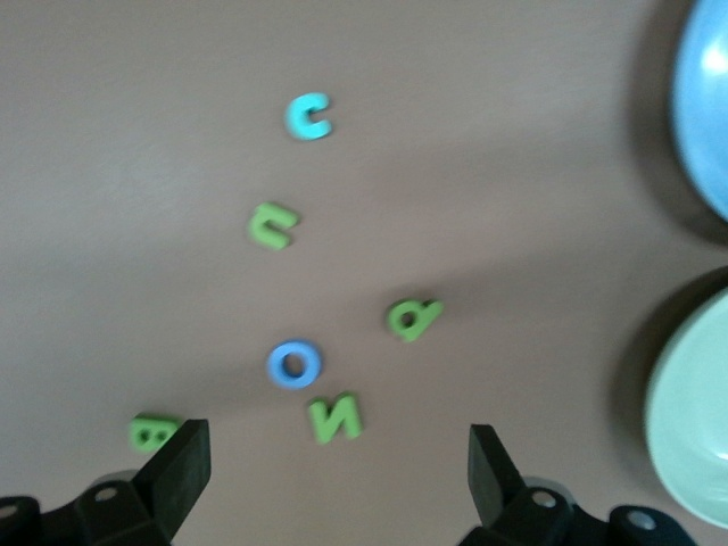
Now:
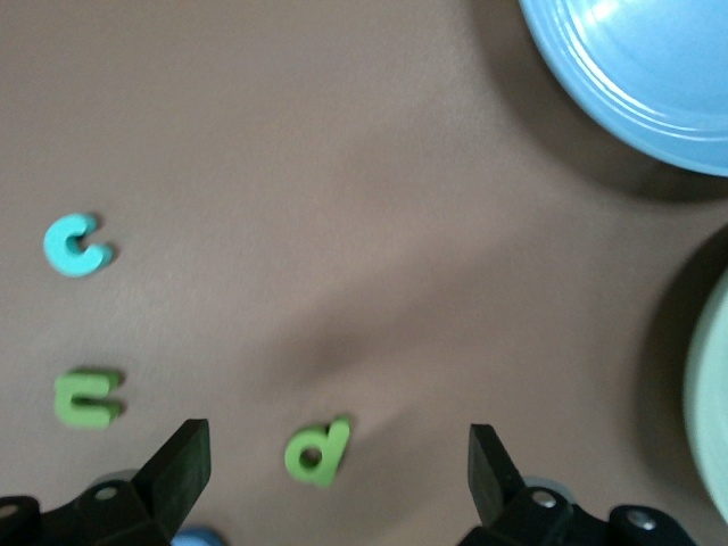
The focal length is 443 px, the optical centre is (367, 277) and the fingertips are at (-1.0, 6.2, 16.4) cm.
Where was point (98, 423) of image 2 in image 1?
[276, 246]
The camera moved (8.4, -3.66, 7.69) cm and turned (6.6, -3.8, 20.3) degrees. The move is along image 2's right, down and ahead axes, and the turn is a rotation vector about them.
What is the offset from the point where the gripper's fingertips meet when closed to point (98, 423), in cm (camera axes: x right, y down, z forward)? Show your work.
In image 1: (276, 246)
Lens distortion: small
Corrected for the turn = (276, 246) rotated by (-6.6, 3.8, -20.3) degrees = (309, 324)
Disparity in x = 309 - 98 = 211 px
Pixels from centre = 309 - 367 = -58 px
Depth = (focal length · move right - pixels from centre · move ahead) / disparity = (443 · 8.4 - (-58) · 7.69) / 211 = (3721.2 - (-446.02)) / 211 = 4167.22 / 211 = 19.7 cm
Right of the camera ≈ -12.1 cm
Down from the camera ≈ 6.6 cm
Offset = (right, down, depth) - fingertips = (-12.1, 6.6, 19.7) - (-1.0, 6.2, 16.4) = (-11.1, 0.4, 3.3) cm
Would closing now pinch that exact spot? no
